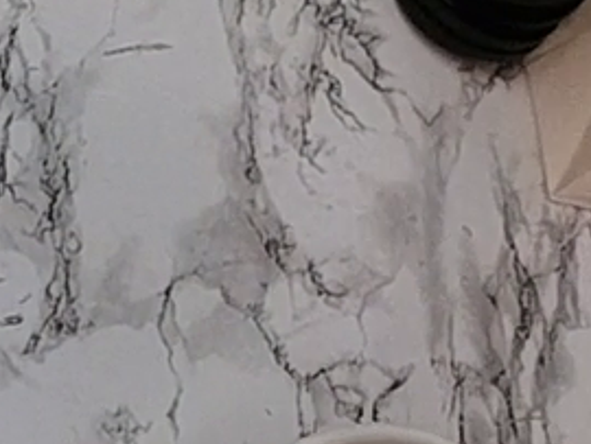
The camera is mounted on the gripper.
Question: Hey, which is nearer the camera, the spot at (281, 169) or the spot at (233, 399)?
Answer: The spot at (233, 399).

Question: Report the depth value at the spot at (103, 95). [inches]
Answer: About 11.1in.

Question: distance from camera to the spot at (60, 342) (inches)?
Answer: About 9.6in.

